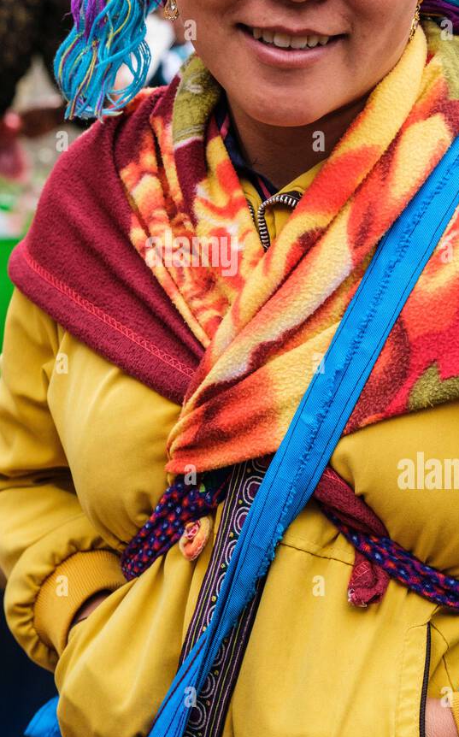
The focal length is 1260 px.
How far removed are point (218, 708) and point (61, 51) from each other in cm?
92

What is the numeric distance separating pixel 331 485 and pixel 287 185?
38 cm

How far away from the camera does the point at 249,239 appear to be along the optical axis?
5.06 ft

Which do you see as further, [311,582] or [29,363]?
[29,363]

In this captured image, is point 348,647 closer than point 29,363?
Yes

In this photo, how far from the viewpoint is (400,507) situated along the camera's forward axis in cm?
143

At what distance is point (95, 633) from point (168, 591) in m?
0.17

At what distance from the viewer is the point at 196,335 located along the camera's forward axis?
153 centimetres

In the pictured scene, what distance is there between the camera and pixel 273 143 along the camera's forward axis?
61.9 inches

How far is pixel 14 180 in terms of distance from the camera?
14.9 feet

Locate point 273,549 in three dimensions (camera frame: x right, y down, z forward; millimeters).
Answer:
(50, 205, 1455)

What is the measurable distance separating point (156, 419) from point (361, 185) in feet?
1.24

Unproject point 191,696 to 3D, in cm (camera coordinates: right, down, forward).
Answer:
(-5, 38, 150)

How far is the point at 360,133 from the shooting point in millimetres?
1459

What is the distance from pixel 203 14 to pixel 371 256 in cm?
34

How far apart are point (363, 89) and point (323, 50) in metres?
0.08

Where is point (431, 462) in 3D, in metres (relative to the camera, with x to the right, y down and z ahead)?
(0.22, 0.10, 1.41)

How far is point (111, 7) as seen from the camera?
1.70 meters

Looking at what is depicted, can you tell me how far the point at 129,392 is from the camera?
5.19 ft

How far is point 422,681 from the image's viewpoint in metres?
1.44
